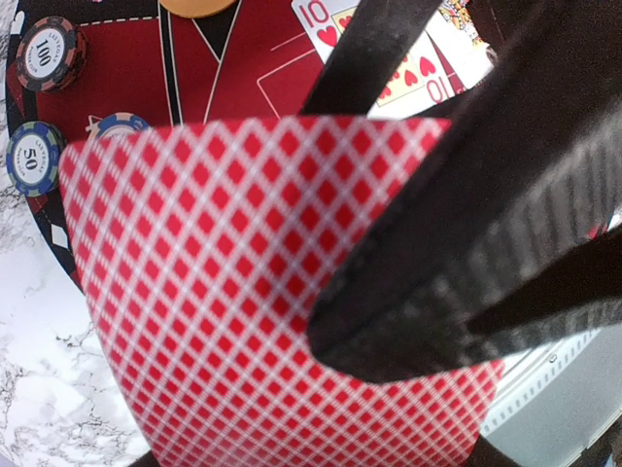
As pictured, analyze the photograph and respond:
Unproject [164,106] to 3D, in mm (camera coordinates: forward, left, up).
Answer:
(144, 76, 67)

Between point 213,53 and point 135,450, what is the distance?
30.0cm

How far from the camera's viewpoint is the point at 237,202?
1.44 inches

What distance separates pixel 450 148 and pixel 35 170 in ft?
0.624

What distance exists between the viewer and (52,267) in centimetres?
15.7

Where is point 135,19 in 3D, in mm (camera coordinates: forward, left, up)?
(125, 94, 113)

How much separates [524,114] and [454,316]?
18 mm

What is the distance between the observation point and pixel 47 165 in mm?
127

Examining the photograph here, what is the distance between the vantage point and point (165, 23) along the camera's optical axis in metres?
0.130

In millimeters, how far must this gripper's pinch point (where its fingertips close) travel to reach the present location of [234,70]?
152

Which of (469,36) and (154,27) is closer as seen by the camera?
(154,27)

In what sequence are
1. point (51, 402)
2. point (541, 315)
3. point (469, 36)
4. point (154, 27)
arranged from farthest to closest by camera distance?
point (51, 402), point (469, 36), point (154, 27), point (541, 315)

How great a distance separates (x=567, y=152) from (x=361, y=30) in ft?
0.157

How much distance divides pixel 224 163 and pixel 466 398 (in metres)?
0.051

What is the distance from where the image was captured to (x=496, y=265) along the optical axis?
0.023 m

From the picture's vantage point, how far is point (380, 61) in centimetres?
5.5

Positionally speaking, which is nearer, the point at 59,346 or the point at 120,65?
the point at 120,65

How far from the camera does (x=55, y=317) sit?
0.546 feet

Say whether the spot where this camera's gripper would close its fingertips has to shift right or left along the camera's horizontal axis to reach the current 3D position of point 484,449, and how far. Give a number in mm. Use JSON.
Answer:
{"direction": "right", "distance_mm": 36}

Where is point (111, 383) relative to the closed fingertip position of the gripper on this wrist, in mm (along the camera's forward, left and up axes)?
(95, 148, -50)

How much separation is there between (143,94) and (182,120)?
0.026 m

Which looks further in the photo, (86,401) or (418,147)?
(86,401)

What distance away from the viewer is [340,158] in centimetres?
3.5

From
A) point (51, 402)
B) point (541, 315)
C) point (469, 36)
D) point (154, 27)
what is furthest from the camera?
point (51, 402)

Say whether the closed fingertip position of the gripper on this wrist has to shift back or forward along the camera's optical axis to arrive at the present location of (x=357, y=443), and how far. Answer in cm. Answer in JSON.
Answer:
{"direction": "back", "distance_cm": 4.4}

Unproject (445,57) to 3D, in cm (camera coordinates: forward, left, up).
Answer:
(15.9, -7.4, 10.4)

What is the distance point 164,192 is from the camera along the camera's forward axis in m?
0.035
